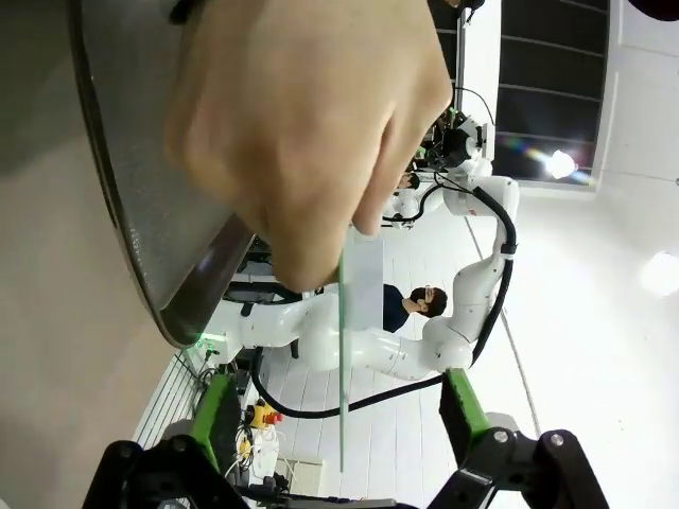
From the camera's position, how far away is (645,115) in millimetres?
3860

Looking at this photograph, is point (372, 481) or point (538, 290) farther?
point (538, 290)

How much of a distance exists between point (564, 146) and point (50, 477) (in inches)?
265.57

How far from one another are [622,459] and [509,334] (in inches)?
65.71

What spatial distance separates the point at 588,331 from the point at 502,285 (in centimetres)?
330.2

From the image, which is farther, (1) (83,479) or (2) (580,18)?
(2) (580,18)

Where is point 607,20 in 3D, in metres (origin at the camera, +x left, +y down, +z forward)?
(-4.185, -3.739, 4.044)

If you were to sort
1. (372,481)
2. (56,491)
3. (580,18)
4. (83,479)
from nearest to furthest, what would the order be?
(56,491) < (83,479) < (372,481) < (580,18)

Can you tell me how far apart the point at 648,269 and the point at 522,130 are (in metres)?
2.858

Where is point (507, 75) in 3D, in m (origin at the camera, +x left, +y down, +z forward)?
(-2.516, -2.756, 4.902)

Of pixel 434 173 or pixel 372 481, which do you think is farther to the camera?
pixel 372 481

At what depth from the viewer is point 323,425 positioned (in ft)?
9.262

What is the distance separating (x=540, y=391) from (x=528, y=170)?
4.007 metres

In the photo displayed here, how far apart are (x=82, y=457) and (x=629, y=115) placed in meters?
6.496

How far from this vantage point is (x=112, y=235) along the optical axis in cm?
43.9

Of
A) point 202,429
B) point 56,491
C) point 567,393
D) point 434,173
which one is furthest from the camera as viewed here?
point 567,393

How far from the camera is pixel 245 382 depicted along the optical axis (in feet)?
4.124

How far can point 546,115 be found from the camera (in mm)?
5104

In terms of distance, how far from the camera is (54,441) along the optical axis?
0.305 metres

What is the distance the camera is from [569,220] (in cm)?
486.0

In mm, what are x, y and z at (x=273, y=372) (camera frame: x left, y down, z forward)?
(559, 950, 3097)

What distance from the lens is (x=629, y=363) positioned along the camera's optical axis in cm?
287.2

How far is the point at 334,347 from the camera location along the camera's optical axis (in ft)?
3.003
